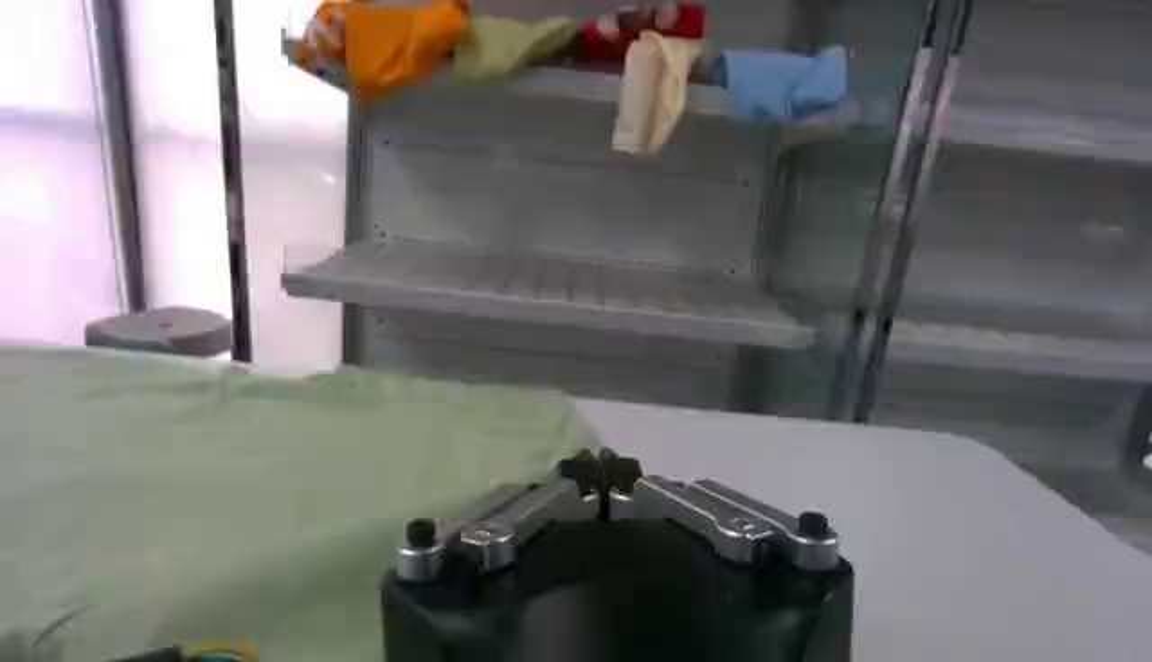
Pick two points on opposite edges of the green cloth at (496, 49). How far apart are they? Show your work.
Physical span ≈ 15.1 cm
Endpoints: (458, 48), (559, 51)
Span in pixels = sqrt((559 - 458)^2 + (51 - 48)^2) = 101 px
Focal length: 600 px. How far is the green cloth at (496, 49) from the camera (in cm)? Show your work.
Depth = focal length * physical span / span in pixels = 600 * 15.1 / 101 = 89.7 cm
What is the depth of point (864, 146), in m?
0.928
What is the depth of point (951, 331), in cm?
111.8
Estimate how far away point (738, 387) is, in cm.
137.7
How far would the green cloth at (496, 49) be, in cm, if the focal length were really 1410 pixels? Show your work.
Depth = focal length * physical span / span in pixels = 1410 * 15.1 / 101 = 210.8 cm
